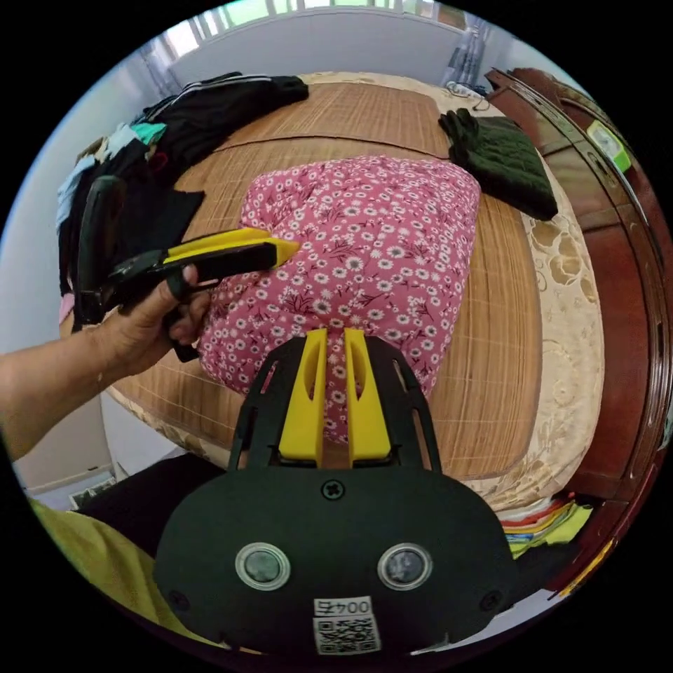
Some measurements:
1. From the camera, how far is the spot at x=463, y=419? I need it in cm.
Roughly 24.6 cm.
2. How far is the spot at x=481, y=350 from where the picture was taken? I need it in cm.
25.4 cm or so.
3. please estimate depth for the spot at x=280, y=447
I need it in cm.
6.2 cm.
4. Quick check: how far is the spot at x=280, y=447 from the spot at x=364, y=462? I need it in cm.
I get 3.0 cm.
